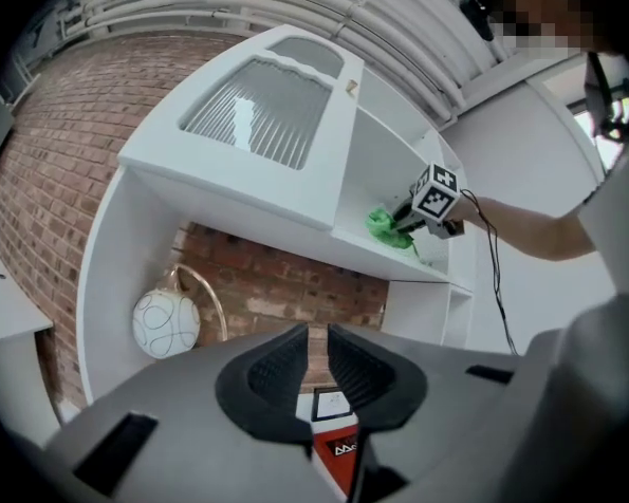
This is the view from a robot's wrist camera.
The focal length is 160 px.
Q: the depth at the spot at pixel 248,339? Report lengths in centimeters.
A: Roughly 7.9 cm from the viewpoint.
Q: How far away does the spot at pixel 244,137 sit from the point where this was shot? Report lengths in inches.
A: That's 6.7 in.
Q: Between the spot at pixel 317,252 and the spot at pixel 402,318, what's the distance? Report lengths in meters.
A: About 0.382 m apart.
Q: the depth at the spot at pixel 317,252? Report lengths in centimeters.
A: Somewhere near 35.8 cm.
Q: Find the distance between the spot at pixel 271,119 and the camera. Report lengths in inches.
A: I'd say 7.3 in.
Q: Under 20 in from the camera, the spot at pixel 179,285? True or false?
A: True
